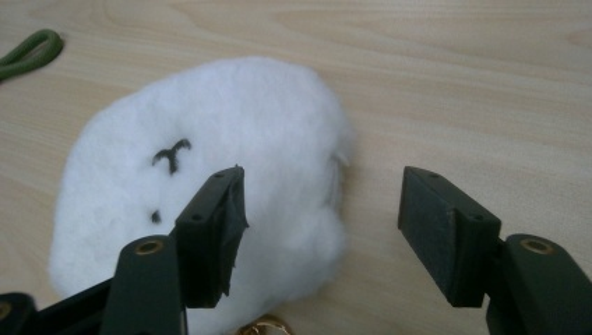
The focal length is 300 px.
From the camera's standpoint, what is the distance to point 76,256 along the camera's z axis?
0.13m

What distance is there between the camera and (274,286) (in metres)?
0.12

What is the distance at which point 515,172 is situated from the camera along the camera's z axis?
0.410 ft

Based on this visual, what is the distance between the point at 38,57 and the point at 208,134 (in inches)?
7.13

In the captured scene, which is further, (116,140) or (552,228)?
(116,140)

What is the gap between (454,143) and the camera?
0.442 feet

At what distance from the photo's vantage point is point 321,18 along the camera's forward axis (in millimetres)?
175

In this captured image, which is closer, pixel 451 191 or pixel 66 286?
pixel 451 191

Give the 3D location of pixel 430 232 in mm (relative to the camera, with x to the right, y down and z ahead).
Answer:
(36, 17, 80)

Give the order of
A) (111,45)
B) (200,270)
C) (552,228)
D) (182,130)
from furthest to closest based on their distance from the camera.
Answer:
1. (111,45)
2. (182,130)
3. (552,228)
4. (200,270)

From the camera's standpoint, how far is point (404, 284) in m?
0.12

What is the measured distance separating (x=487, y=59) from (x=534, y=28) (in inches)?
1.00

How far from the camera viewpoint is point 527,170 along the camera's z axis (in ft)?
0.41

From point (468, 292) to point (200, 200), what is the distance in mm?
67

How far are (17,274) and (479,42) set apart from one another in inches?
10.90

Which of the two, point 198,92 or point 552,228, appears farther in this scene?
point 198,92

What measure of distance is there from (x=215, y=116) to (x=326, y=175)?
65mm

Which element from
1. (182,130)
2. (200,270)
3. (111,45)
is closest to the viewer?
(200,270)

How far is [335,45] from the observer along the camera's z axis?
167mm

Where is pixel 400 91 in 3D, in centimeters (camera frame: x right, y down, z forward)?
(5.1, -3.7, 14.9)

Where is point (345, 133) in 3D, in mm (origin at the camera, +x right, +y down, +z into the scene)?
(23, -16, 140)

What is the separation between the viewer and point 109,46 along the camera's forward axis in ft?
0.70

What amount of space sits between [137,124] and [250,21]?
0.09 meters
